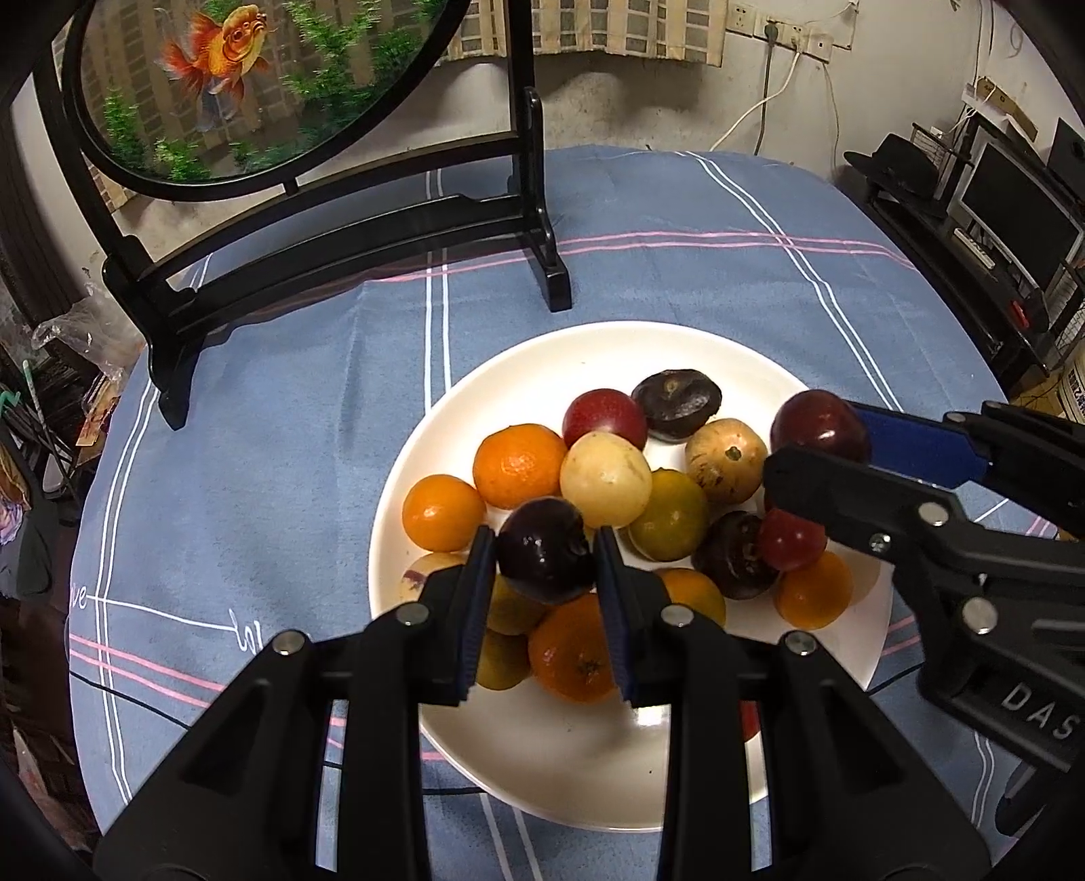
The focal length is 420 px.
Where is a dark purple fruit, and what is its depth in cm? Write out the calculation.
Position in the image: (544, 547)
Opposite edges: (528, 502), (558, 605)
Size in pixels = sqrt((558 - 528)^2 + (605 - 502)^2) = 107 px
Physical size ≈ 3.1 cm
Distance = focal length * physical size / size in pixels = 420 * 3.1 / 107 = 12.2 cm
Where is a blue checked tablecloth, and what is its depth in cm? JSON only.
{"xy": [272, 434], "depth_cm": 23.6}
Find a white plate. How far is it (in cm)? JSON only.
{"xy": [516, 760], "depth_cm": 13.1}
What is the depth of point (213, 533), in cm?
19.9
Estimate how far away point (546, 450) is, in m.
0.178
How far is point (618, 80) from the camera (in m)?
0.655
